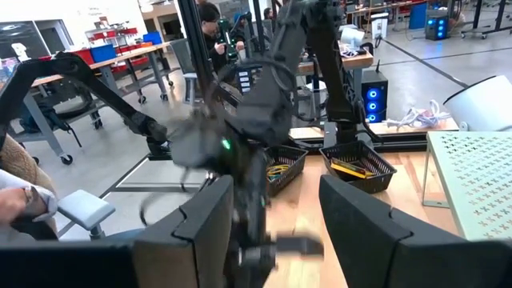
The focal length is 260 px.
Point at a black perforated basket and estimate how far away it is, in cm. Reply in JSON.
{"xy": [354, 153], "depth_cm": 65.7}
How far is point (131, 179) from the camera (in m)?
2.523
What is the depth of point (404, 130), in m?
0.745
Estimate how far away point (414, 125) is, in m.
0.753
